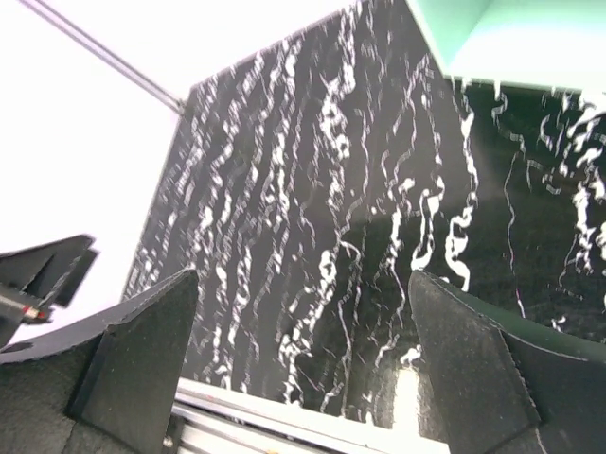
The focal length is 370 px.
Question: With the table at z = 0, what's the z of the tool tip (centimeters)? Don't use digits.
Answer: Twenty-nine centimetres

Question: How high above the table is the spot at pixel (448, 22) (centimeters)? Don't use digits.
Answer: Six centimetres

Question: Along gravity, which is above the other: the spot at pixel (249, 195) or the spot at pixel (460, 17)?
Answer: The spot at pixel (460, 17)

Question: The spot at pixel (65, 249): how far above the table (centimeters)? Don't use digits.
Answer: Twenty-seven centimetres

